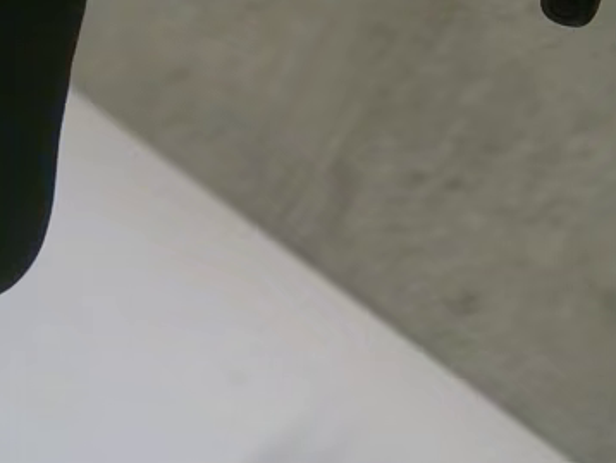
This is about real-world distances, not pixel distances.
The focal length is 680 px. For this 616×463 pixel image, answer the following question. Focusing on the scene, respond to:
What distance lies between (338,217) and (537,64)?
261 mm

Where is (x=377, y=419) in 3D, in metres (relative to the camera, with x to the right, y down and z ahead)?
(0.058, 0.154, 0.562)

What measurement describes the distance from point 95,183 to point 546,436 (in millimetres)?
514

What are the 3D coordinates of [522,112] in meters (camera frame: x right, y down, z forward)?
(0.208, -0.115, 0.640)

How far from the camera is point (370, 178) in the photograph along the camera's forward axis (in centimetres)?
71.8

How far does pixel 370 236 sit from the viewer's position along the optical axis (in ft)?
2.385

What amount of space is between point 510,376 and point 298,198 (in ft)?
0.963

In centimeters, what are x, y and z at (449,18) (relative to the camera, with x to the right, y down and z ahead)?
(14.1, -21.2, 65.8)

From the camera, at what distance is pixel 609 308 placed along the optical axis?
2.068ft

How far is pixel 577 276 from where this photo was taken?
25.16 inches

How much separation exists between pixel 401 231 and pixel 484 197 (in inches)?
3.74

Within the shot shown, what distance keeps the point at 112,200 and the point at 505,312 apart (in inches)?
15.79

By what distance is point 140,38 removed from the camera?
0.821 metres

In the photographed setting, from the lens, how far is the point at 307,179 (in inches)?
29.56

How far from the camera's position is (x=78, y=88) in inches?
34.25

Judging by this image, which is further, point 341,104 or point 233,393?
point 341,104

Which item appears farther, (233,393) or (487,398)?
(487,398)

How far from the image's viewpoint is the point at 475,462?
1.902ft

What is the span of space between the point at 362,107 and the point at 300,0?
0.444 feet

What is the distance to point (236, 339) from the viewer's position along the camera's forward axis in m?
0.564

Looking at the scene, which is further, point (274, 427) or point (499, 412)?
point (499, 412)
